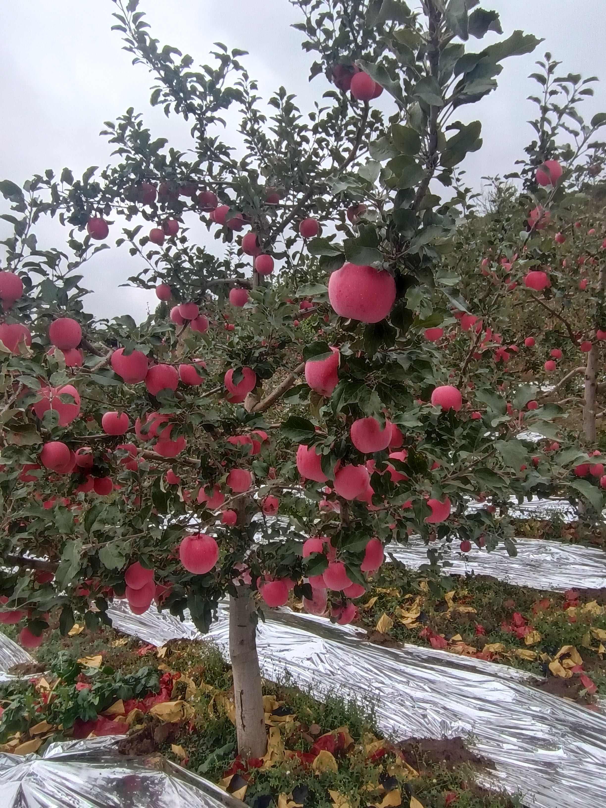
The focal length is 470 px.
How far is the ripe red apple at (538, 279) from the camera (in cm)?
251.2
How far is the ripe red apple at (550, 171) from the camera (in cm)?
226.0
